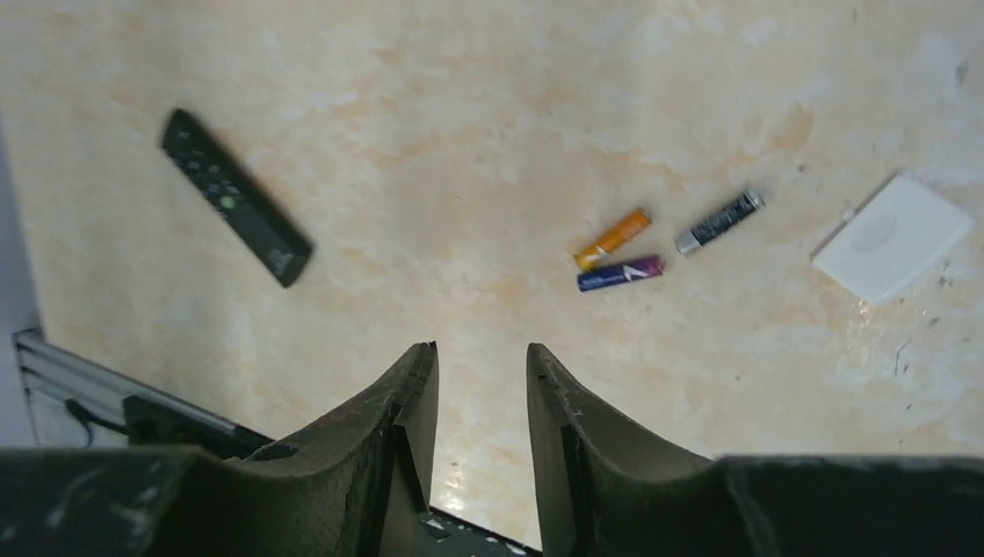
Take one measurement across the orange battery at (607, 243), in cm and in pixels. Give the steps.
Real size: about 4.3 cm
Edge pixels: (578, 265), (646, 214)
Size in the image = sqrt((646 - 578)^2 + (265 - 214)^2) = 85 px
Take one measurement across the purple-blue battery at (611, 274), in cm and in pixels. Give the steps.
Real size: about 4.3 cm
Edge pixels: (578, 282), (661, 264)
Size in the image = sqrt((661 - 578)^2 + (282 - 264)^2) = 85 px
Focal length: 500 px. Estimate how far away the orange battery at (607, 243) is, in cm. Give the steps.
Distance = focal length * real size / size in the image = 500 * 4.3 / 85 = 25.3 cm
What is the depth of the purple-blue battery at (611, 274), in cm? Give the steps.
Distance = focal length * real size / size in the image = 500 * 4.3 / 85 = 25.3 cm
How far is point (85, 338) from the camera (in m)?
0.52
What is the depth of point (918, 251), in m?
0.21
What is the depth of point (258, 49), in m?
0.33
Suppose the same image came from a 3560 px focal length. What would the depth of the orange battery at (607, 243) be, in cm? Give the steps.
Distance = focal length * real size / size in the image = 3560 * 4.3 / 85 = 180.1 cm
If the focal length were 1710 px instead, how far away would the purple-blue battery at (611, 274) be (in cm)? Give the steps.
Distance = focal length * real size / size in the image = 1710 * 4.3 / 85 = 86.5 cm
